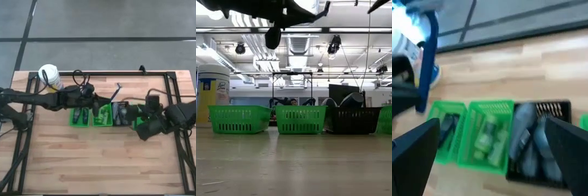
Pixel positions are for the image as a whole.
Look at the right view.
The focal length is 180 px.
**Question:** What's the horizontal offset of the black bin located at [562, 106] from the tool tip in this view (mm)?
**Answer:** About 147 mm to the right.

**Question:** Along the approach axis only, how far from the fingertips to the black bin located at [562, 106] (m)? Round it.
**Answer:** It's 0.21 m.

